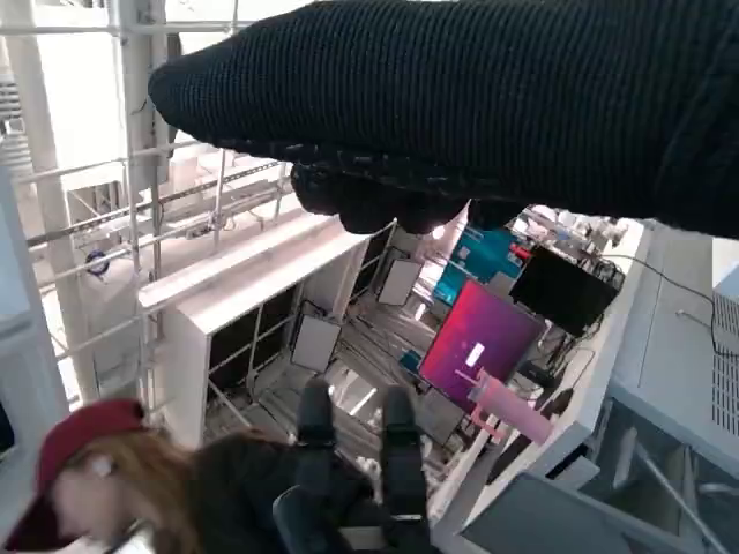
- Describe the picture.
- A tilted view of a cluttered workspace shows a person in a cap, a desk with monitors and a tumbler, white metal grid panels, and a large black ribbed fabric-like object across the top.
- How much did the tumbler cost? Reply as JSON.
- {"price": null, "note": "The photo doesn't show what the tumbler cost, so I can't tell."}
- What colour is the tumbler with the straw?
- The tumbler is pink.
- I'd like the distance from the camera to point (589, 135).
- 5.4 centimetres
